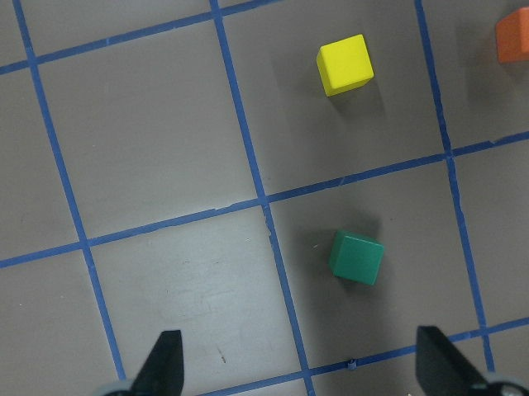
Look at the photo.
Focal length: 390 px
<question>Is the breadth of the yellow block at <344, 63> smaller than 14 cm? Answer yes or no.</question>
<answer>yes</answer>
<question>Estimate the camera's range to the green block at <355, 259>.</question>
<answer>44.6 cm</answer>
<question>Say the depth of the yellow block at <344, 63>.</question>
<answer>42.8 cm</answer>
